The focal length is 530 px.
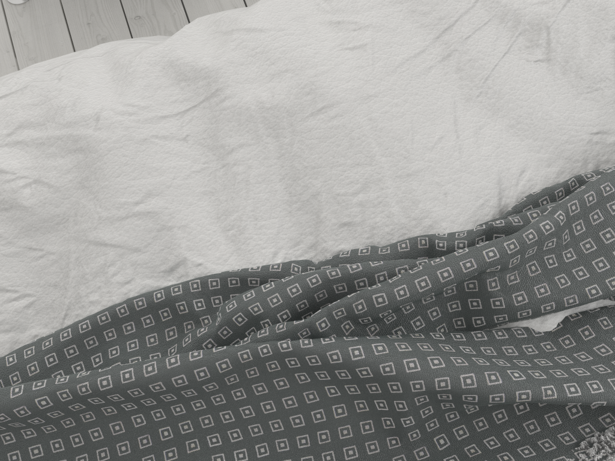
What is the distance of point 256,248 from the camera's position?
62cm

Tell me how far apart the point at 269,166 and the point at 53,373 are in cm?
34

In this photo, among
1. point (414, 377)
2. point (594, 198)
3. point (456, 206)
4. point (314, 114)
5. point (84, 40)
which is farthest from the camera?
point (84, 40)

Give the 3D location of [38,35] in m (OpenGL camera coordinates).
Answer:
(-0.67, 0.48, -1.32)

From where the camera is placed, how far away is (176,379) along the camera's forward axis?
515 mm

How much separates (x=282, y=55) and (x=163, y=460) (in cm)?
49

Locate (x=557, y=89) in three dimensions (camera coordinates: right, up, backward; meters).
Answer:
(0.31, 0.17, -0.65)

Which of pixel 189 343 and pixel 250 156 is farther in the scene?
pixel 250 156

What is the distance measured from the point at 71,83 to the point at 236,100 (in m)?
0.24

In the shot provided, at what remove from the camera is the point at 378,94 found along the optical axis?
64 cm

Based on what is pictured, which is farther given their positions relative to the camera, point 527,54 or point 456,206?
point 527,54

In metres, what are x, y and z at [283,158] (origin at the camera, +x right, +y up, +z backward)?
(-0.03, 0.09, -0.65)

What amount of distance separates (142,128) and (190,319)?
0.25 m

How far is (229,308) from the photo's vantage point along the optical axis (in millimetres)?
559

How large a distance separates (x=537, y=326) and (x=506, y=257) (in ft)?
0.33

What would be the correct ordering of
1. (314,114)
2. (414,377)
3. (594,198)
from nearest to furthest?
(414,377) < (594,198) < (314,114)

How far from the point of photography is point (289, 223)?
63cm

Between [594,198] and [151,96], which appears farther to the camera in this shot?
[151,96]

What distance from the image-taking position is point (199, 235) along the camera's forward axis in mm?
628

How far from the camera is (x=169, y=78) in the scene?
27.6 inches

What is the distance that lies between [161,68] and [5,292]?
343 millimetres

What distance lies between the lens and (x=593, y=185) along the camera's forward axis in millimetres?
546

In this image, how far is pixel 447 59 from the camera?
0.66m
